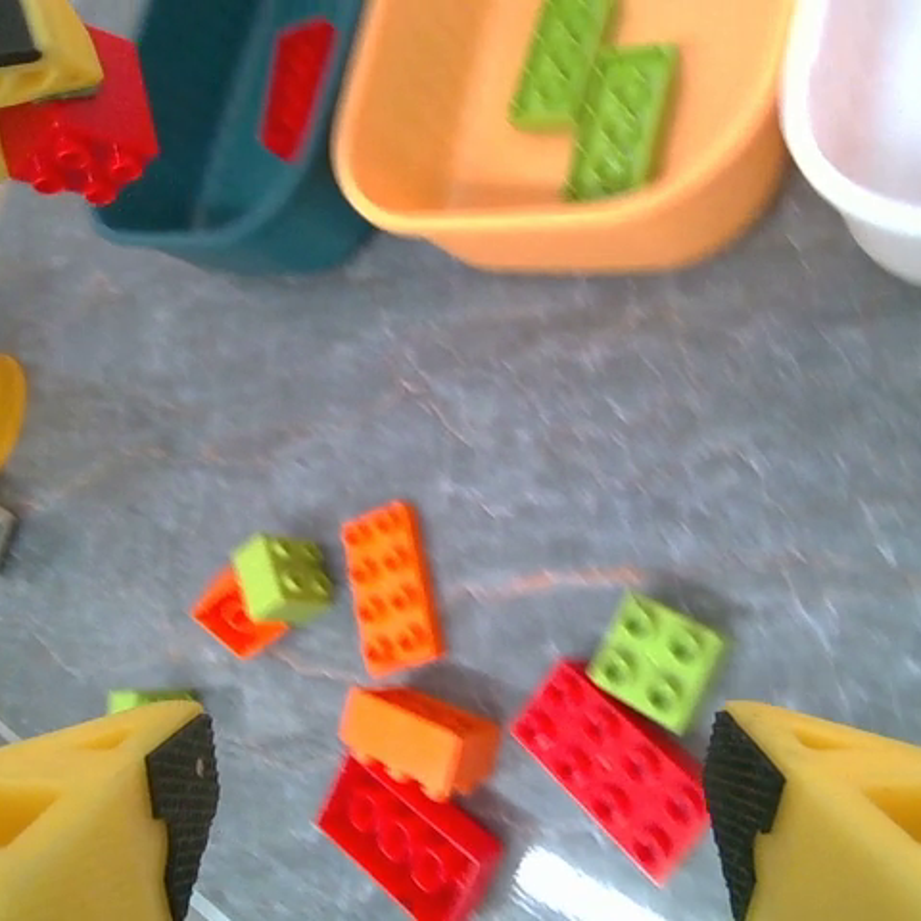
(1) The lime green brick at <655, 662> stays put; if you carried the orange tub at <434, 164> there, would you move it right or left across the image?
1. left
2. right
Solution: 2. right
(2) Would a person carrying the white tub at <895, 85> over to the orange brick at <403, 730> have to move it toward the right or the left side of the photo?
1. right
2. left
Solution: 2. left
(3) To reach the orange brick at <403, 730>, which vertical direction in the picture must the orange tub at <434, 164> travel?
1. up
2. down
Solution: 2. down
(4) robot gripper, reach the white tub at <895, 85>: which vertical image direction?
1. up
2. down
Solution: 1. up
(5) Considering only the image's vertical axis, to reach the lime green brick at <655, 662>, which way does the orange tub at <434, 164> need to move?
1. up
2. down
Solution: 2. down
